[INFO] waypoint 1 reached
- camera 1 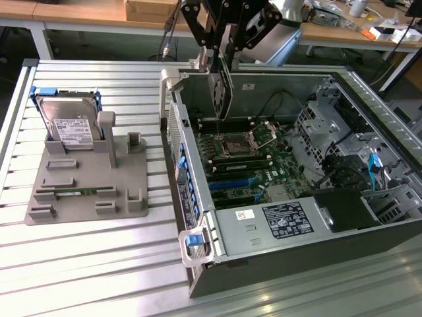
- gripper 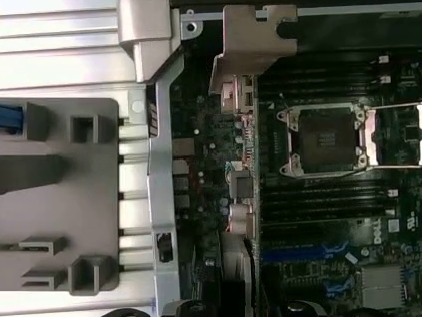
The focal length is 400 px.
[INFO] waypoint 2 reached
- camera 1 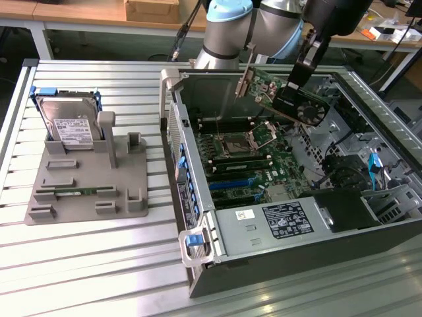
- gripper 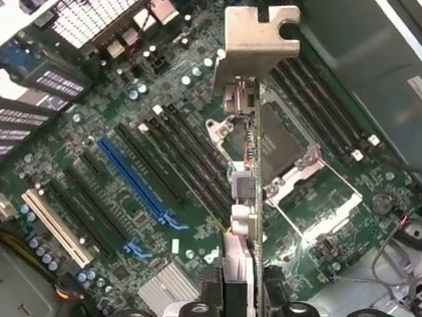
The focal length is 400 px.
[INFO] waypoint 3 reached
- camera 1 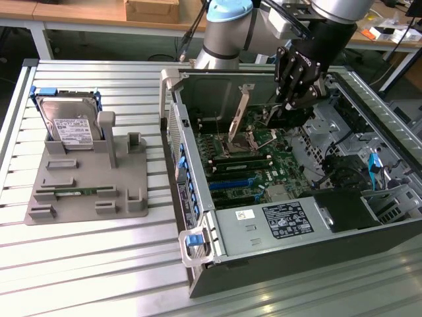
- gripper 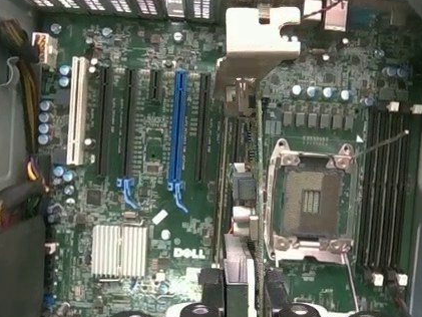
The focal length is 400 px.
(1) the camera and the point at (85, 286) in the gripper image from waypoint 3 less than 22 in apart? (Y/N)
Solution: Y
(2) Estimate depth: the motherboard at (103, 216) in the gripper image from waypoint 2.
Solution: 14.3 in
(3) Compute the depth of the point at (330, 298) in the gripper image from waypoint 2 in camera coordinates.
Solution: 15.1 in
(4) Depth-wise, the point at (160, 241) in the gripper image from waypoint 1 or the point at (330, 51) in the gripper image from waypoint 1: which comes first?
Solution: the point at (160, 241) in the gripper image from waypoint 1
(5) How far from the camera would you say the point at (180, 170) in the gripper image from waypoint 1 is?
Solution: 15.2 in
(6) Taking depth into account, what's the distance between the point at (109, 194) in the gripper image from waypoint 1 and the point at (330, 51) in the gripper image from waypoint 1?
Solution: 10.9 in
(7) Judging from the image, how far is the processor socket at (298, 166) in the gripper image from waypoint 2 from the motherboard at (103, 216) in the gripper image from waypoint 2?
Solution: 7.3 in
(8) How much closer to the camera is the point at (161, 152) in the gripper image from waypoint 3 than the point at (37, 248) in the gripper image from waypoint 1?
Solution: 3.1 in
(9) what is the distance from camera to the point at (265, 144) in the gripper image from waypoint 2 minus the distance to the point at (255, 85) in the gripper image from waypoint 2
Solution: 8.8 in
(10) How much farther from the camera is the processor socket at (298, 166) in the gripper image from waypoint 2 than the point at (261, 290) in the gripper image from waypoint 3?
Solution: 9.3 in
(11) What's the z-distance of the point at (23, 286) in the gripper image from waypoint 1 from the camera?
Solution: 16.0 in
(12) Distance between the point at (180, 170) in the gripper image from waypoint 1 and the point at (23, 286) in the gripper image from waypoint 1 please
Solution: 8.0 in
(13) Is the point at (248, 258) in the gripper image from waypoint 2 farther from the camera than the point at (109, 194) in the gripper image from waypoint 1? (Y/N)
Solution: N
